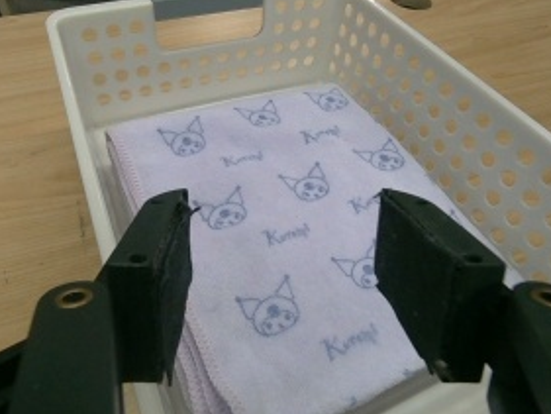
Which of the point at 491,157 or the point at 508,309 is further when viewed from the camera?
the point at 491,157

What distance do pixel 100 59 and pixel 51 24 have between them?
0.129ft

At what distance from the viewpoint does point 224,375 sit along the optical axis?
0.565 feet

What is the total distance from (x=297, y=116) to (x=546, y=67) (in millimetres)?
294

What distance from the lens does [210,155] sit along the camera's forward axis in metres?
0.251

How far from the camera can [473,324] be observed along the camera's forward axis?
7.7cm

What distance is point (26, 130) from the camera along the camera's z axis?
0.286 meters

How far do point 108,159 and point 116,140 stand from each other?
3.6cm

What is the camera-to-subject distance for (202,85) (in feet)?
1.037

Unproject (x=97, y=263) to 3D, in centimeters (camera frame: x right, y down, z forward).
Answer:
(-9.7, 3.1, 22.4)

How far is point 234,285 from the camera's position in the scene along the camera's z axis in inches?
7.93

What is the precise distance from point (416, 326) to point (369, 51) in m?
0.254

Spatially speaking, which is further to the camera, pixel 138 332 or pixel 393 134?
pixel 393 134

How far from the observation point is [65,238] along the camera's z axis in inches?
9.17

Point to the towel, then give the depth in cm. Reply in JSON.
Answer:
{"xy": [285, 248], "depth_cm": 21.7}

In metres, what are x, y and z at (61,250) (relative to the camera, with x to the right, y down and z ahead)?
(-0.119, 0.024, 0.228)

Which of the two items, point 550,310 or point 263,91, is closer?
point 550,310

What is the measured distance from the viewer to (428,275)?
0.271 feet
